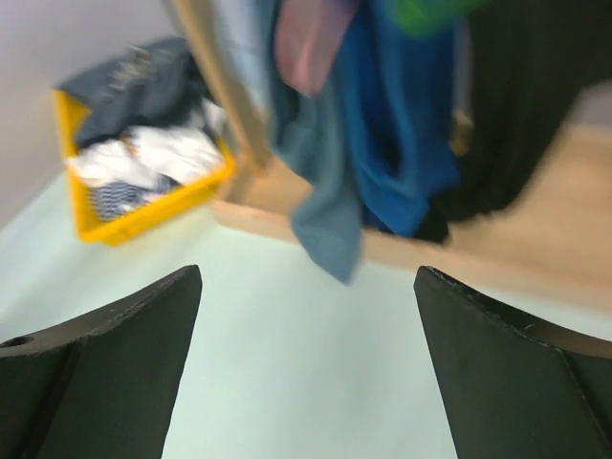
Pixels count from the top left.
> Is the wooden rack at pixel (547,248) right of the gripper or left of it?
right
